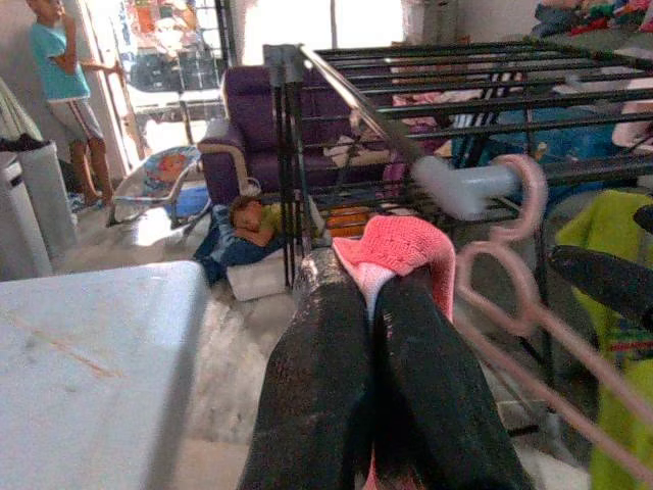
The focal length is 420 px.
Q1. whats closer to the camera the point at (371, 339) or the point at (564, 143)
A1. point at (371, 339)

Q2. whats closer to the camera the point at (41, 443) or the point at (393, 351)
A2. point at (393, 351)

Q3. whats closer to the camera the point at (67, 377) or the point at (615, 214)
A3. point at (67, 377)

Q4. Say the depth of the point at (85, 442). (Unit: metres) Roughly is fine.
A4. 0.26

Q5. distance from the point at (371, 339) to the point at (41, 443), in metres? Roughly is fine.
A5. 0.28

